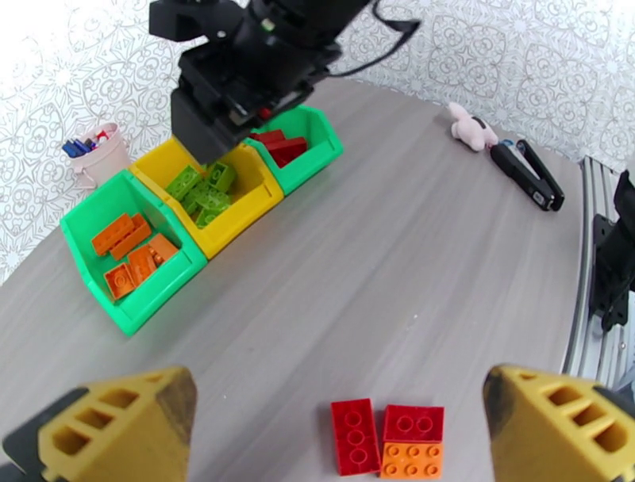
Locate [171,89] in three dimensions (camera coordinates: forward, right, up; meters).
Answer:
(0.535, -0.311, 0.272)

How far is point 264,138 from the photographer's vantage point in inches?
18.47

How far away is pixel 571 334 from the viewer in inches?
11.03

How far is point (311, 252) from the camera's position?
368mm

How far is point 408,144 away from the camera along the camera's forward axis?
0.52 meters

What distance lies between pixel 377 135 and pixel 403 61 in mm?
287

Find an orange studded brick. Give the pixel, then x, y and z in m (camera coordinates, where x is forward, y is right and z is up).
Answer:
[411, 460], at (0.201, 0.060, -0.177)

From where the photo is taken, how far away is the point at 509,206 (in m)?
0.42

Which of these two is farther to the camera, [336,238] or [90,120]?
[90,120]

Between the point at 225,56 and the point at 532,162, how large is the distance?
1.537 feet

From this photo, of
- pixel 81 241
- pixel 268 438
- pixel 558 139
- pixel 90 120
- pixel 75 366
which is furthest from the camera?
pixel 558 139

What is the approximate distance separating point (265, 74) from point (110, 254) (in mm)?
338

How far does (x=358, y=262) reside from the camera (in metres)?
0.36

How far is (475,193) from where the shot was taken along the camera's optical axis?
17.09 inches

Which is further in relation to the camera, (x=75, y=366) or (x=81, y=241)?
(x=81, y=241)

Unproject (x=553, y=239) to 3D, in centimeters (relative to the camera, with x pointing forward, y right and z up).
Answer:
(37.3, 29.9, -1.2)

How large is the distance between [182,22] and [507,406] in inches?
10.80

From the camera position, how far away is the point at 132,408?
58mm
